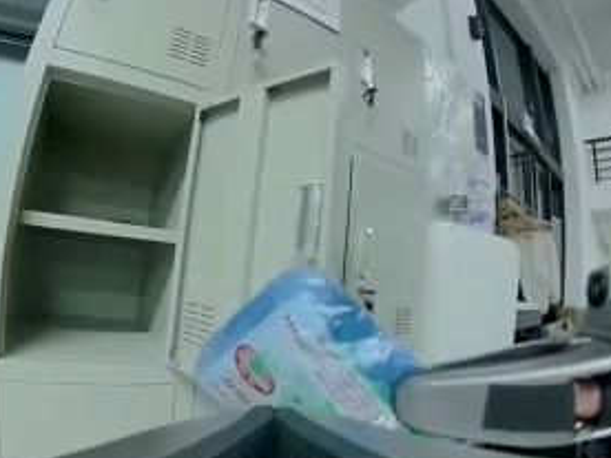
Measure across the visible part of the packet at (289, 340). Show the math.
True size ≈ 10.4 cm
Endpoints: (217, 331), (413, 357)
Size in pixels = √((413 - 217)² + (357 - 331)²) = 198 px
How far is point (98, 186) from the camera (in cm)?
79.7
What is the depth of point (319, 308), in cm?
15.4
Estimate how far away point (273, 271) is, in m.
0.402
